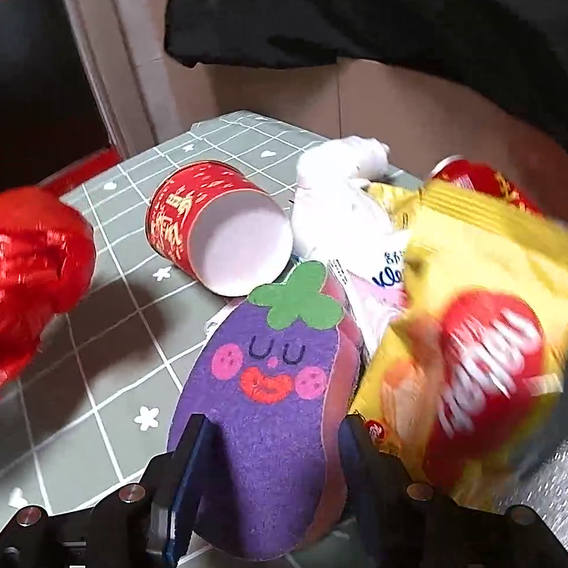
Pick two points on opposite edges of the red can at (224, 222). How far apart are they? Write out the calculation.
Actual size ≈ 5.6 cm
Edge pixels: (187, 274), (253, 184)
Size in the image = √((253 - 187)² + (274 - 184)²) = 112 px
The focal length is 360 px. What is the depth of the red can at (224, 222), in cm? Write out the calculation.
Depth = focal length · actual size / size in the image = 360 · 5.6 / 112 = 18.0 cm
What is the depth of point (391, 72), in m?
0.222
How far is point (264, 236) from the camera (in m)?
0.180
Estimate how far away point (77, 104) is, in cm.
147.3
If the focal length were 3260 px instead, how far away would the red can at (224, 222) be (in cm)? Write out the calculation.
Depth = focal length · actual size / size in the image = 3260 · 5.6 / 112 = 163.0 cm
